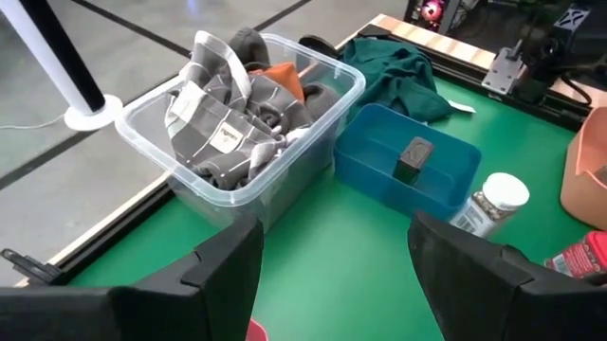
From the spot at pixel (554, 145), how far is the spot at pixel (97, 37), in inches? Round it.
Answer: 113
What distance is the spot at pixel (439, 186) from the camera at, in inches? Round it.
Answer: 19
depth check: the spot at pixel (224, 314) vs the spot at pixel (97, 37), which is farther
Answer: spot at pixel (97, 37)
